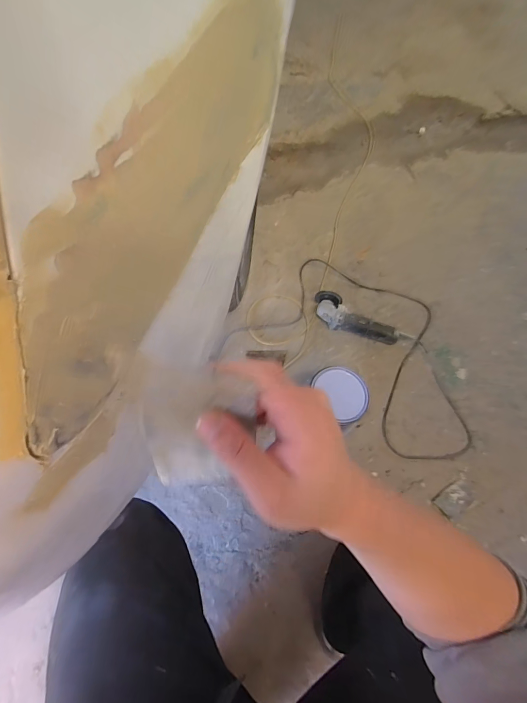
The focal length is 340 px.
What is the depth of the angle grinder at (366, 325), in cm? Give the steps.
Edges: (320, 291), (409, 341)
Physical span: about 34.0 cm
Apparent span = sqrt((409 - 320)^2 + (341 - 291)^2) = 102 px
Depth = focal length * physical span / apparent span = 340 * 34.0 / 102 = 113.3 cm
